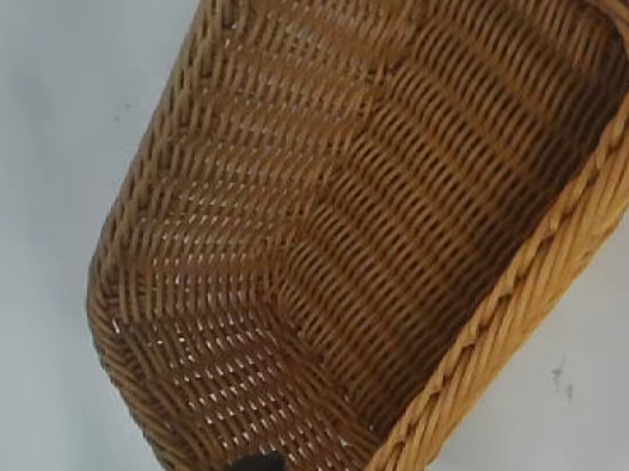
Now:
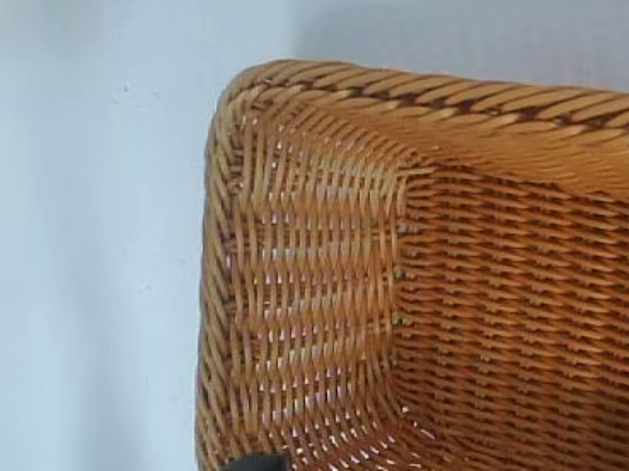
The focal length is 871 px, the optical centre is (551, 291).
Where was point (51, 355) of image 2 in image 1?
[52, 371]
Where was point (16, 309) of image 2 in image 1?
[16, 325]
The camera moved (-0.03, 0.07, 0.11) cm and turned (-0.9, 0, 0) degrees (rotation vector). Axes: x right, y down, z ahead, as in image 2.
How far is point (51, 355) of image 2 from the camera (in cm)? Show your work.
Match in image 1: (52, 371)
Lens distortion: too large to triangulate
Depth by eye ≈ 53.4 cm
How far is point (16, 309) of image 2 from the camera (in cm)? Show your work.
Match in image 1: (16, 325)
Lens distortion: too large to triangulate
Depth by eye ≈ 55.1 cm
